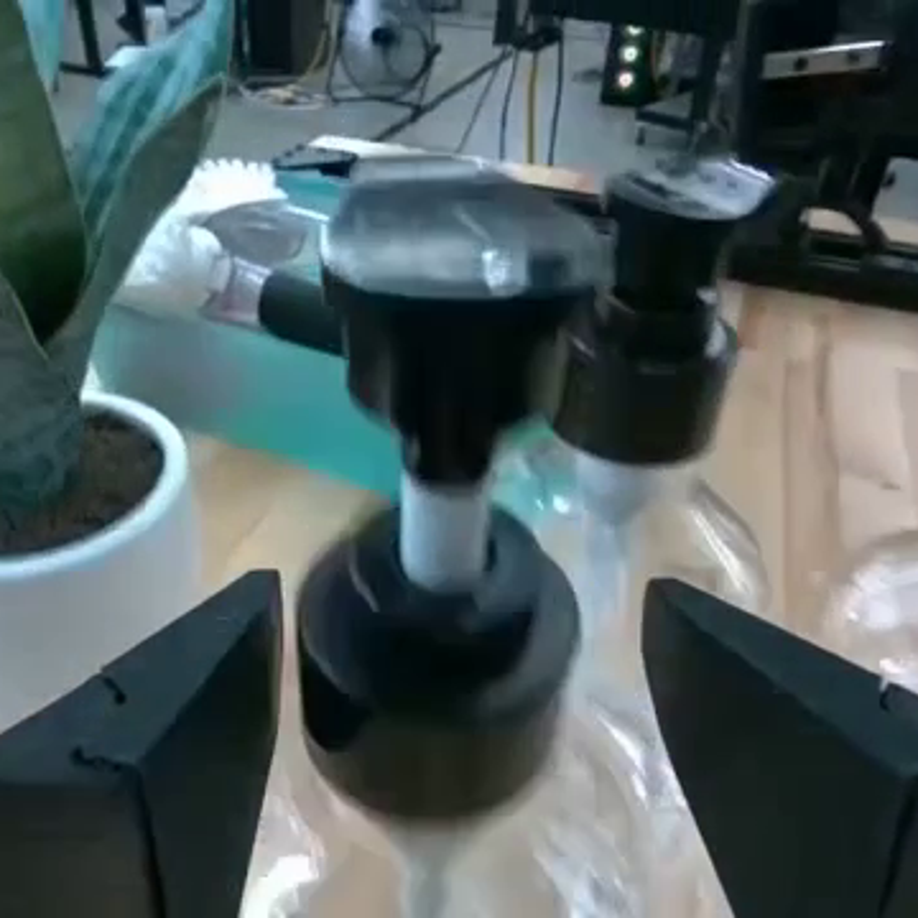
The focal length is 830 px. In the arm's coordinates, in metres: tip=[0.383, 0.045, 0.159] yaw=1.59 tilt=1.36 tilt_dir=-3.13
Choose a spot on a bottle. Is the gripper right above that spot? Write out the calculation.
Bottle: pixel (439, 615)
Spot straight below the gripper: (473, 611)
Offset right in the image: about -0.006 m
Offset up in the image: about -0.011 m
Image right, in the arm's axes = (cos(yaw), sin(yaw)) = (cos(1.59), sin(1.59)) = (-0.019, 1.000)
Image up, in the arm's axes = (-sin(yaw), cos(yaw)) = (-1.000, -0.019)
Move = offset right * image right + offset up * image up = -0.006 * (-0.019, 1.000) + (-0.011) * (-1.000, -0.019) = (0.011, -0.006) m
Target = tip + move = (0.383, 0.045) + (0.011, -0.006) = (0.394, 0.039) m
Length of the move = sqrt(0.011^2 + (-0.006)^2) = 0.013 m
Lined up (within 0.02 m)? 0.013 < 0.02, so yes
